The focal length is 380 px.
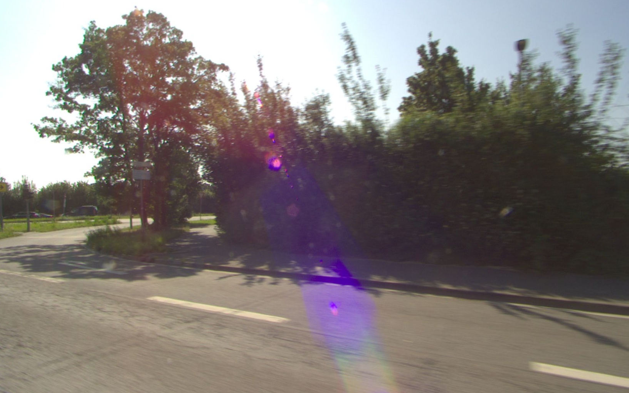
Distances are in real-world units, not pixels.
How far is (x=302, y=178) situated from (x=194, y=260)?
4227 millimetres

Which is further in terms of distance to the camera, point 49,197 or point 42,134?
point 49,197

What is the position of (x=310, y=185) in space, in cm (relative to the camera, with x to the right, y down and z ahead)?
(-15, -33, 1180)

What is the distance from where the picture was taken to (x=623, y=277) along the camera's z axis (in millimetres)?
7831

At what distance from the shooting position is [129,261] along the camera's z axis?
12.2m

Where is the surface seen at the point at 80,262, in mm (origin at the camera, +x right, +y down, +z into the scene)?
(-7404, 2006, 11630)

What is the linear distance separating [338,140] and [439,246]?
4116mm

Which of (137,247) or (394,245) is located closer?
(394,245)

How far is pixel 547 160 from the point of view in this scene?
8.79m

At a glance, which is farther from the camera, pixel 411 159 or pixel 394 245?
pixel 394 245

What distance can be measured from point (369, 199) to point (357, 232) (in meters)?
1.02

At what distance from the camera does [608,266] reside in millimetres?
8147

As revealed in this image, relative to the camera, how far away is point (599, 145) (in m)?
8.43

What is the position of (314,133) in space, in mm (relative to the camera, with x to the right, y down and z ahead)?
(0, -1861, 11769)

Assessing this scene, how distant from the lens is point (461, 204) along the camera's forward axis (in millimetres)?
9583

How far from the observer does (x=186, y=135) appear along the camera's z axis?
2169 cm

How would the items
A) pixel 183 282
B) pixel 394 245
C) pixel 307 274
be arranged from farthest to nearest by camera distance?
pixel 394 245 → pixel 307 274 → pixel 183 282

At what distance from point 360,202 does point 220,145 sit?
23.5ft

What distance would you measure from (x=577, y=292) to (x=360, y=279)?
12.9ft

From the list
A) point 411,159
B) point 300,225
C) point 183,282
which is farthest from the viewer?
point 300,225

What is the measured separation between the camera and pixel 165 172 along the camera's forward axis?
2142 cm

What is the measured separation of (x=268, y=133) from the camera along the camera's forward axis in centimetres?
1492

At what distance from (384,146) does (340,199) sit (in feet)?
6.42
